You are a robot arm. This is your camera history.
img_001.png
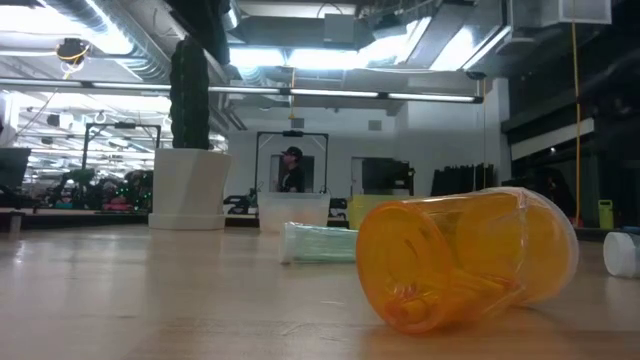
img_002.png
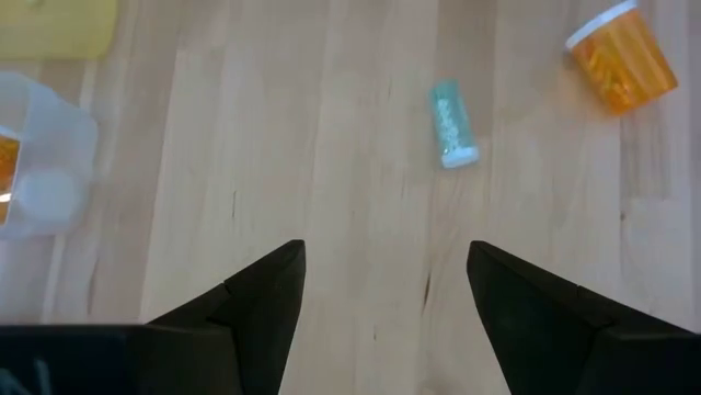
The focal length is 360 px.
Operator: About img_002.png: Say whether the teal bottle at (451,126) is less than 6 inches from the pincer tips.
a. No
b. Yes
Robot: a
